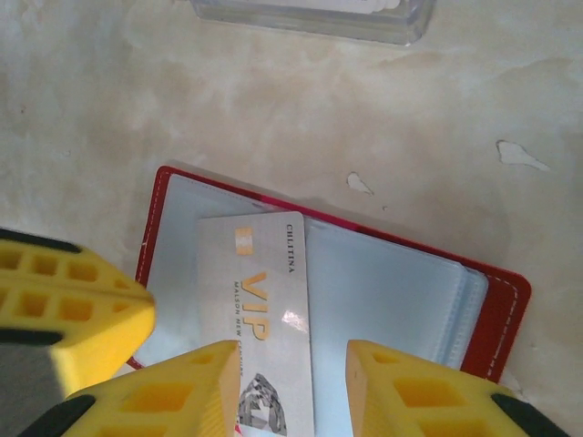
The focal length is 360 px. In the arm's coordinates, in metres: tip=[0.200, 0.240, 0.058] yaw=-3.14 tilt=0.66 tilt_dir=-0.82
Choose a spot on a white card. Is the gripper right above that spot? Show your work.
White card: at (251, 281)
Where the gripper would land: (342, 323)
Gap right in the image ≈ -0.038 m
Gap up in the image ≈ 0.012 m
Image right, in the arm's axes = (cos(yaw), sin(yaw)) = (cos(-3.14), sin(-3.14)) = (-1.000, -0.002)
Image up, in the arm's axes = (-sin(yaw), cos(yaw)) = (0.002, -1.000)
Move = gap right × image right + gap up × image up = -0.038 × (-1.000, -0.002) + 0.012 × (0.002, -1.000) = (0.038, -0.012) m
Target = tip + move = (0.200, 0.240) + (0.038, -0.012) = (0.238, 0.228) m
Distance to move = √(0.038² + (-0.012)²) = 0.040 m
Lined up (within 0.02 m)? 0.040 ≥ 0.02, so no
